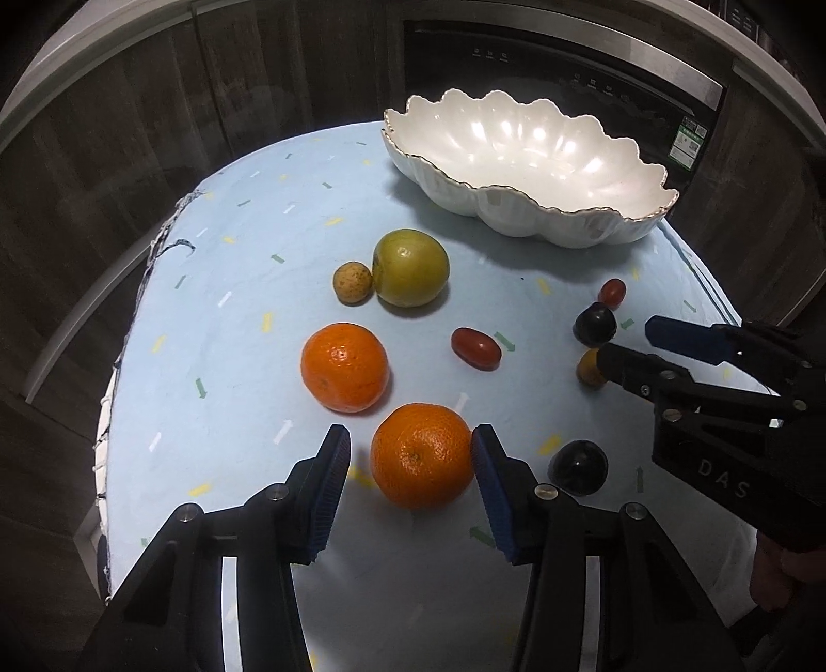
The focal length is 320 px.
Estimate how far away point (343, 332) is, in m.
0.15
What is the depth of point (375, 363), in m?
0.15
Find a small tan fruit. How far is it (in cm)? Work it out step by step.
Location: (351, 282)
Edge pixels: (343, 264), (362, 301)
Span in the image = sqrt((362 - 343)^2 + (301 - 264)^2) = 42 px
True span ≈ 2.7 cm
Depth = focal length * true span / span in the image = 320 * 2.7 / 42 = 20.6 cm
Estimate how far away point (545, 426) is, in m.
0.16
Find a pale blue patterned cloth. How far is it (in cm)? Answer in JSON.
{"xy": [248, 248], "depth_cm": 23.5}
